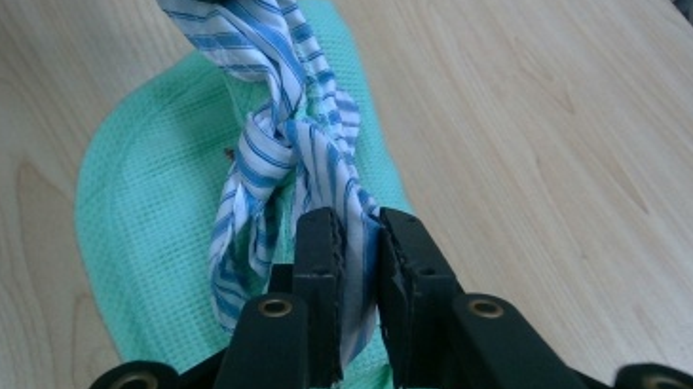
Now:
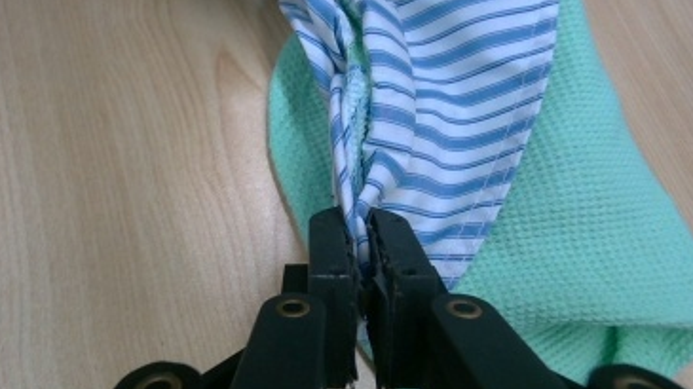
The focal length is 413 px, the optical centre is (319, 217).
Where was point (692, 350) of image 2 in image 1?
hidden
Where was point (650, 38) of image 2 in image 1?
[436, 102]
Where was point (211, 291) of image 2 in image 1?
out of view
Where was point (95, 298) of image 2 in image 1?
out of view
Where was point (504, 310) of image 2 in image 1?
hidden
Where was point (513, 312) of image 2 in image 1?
hidden
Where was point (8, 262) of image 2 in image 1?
out of view
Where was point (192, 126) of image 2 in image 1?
out of view
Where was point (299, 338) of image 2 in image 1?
on the gripper
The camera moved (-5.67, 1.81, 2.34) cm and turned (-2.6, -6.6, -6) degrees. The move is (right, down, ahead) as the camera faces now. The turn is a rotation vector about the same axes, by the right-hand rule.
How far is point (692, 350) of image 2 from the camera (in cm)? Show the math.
In image 1: hidden, so can't triangulate
Depth ≈ 11.2 cm
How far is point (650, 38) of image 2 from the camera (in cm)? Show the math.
In image 1: (436, 102)
Lens distortion: small
With the camera's turn undone = (436, 102) rotated by (2.6, 6.6, 6) degrees = (505, 92)
Disparity in x = 505 - 650 = -145 px
Pixels from centre = 505 - 319 = 186 px
Depth = (focal length · move right - pixels from centre · move ahead) / disparity = (413 · (-5.67) - 186 · 2.34) / (-145) = (-2341.71 - 435.24) / (-145) = -2776.95 / (-145) = 19.2 cm
